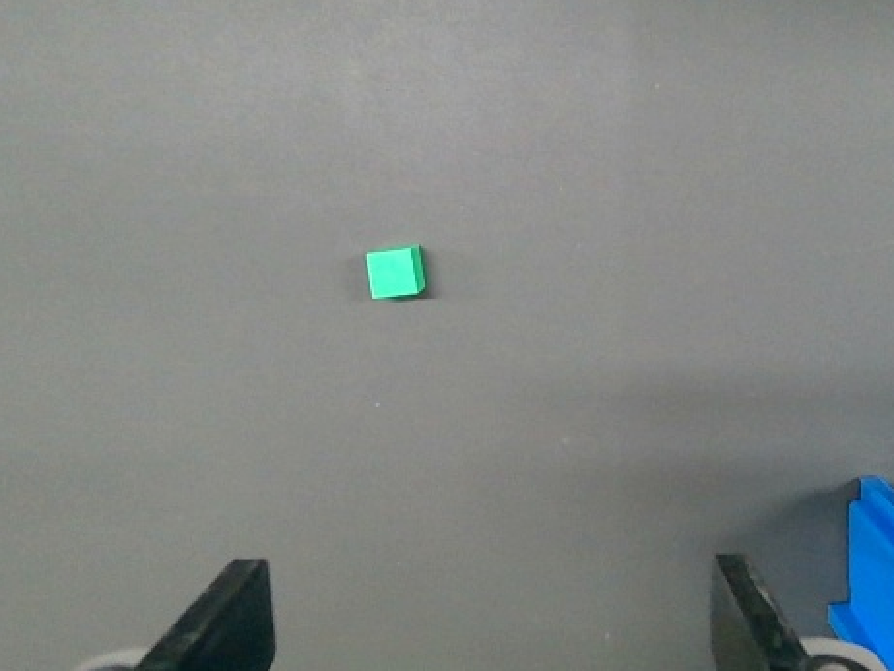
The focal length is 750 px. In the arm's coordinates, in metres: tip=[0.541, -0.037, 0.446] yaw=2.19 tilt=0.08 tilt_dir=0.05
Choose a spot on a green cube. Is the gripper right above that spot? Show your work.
Green cube: pixel (394, 270)
Where the gripper would land: (551, 314)
Gap right in the image ≈ -0.119 m
Gap up in the image ≈ 0.040 m
Image right, in the arm's axes = (cos(yaw), sin(yaw)) = (cos(2.19), sin(2.19)) = (-0.580, 0.814)
Image up, in the arm's axes = (-sin(yaw), cos(yaw)) = (-0.814, -0.580)
Move = gap right * image right + gap up * image up = -0.119 * (-0.580, 0.814) + 0.040 * (-0.814, -0.580) = (0.036, -0.120) m
Goal = tip + move = (0.541, -0.037) + (0.036, -0.120) = (0.577, -0.157) m
Length of the move = sqrt(0.036^2 + (-0.120)^2) = 0.125 m
Lined up (within 0.02 m)? 0.125 >= 0.02, so no
